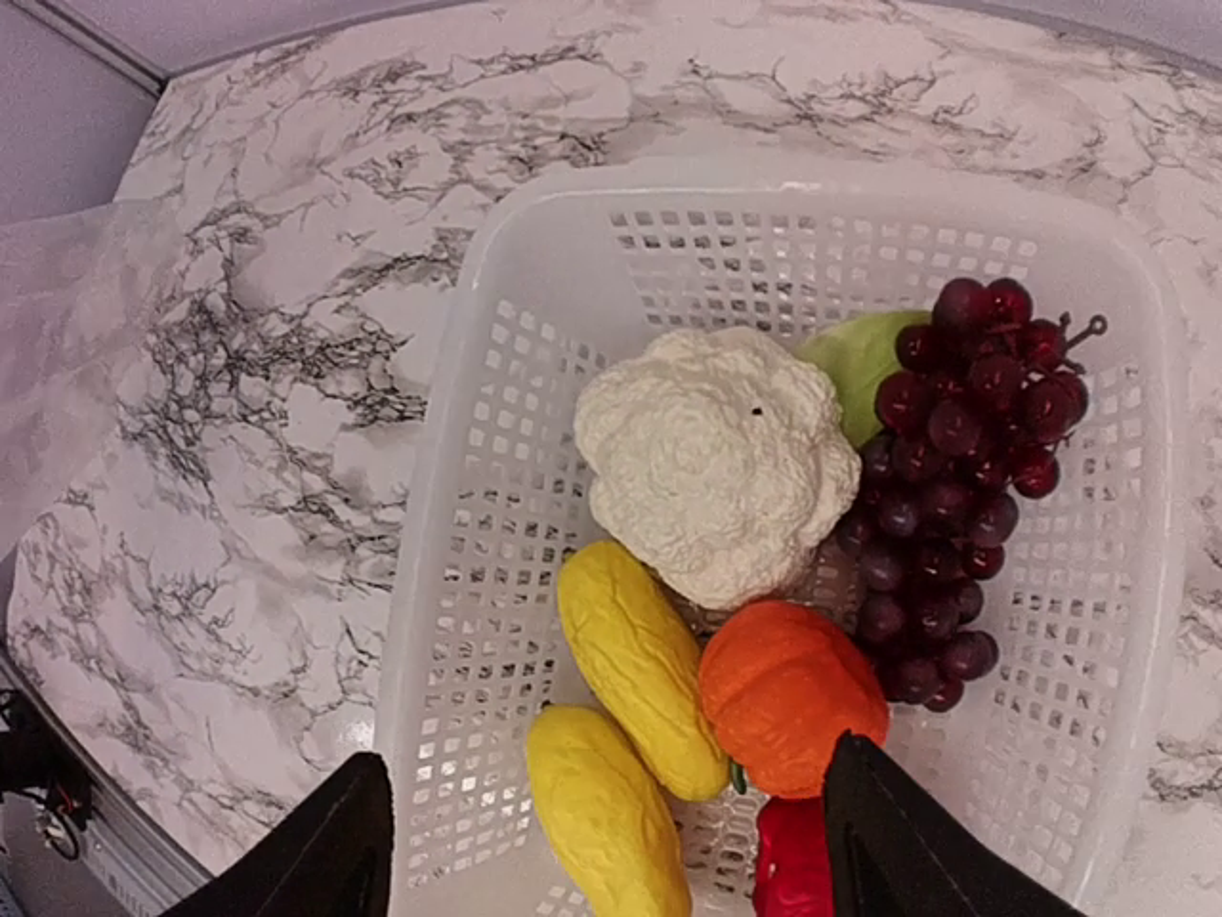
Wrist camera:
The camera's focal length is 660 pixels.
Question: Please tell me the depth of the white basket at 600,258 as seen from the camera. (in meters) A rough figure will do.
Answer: 0.27 meters.

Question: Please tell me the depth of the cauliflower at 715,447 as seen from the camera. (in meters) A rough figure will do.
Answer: 0.23 meters.

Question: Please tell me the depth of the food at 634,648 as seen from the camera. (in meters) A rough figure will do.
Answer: 0.25 meters.

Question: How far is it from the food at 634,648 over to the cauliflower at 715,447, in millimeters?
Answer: 87 millimeters.

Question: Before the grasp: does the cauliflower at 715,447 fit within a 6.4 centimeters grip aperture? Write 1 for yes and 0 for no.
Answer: 0

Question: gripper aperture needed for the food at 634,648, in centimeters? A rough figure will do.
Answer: 5 centimeters.

